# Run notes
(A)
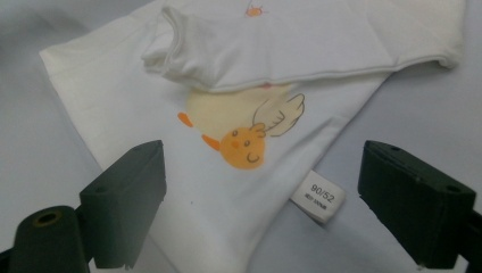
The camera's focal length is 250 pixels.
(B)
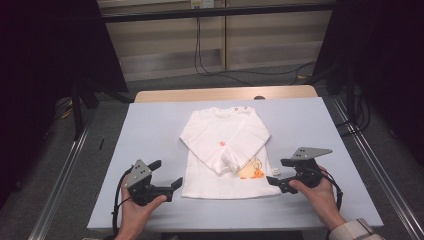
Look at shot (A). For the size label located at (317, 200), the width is 2 centimetres.
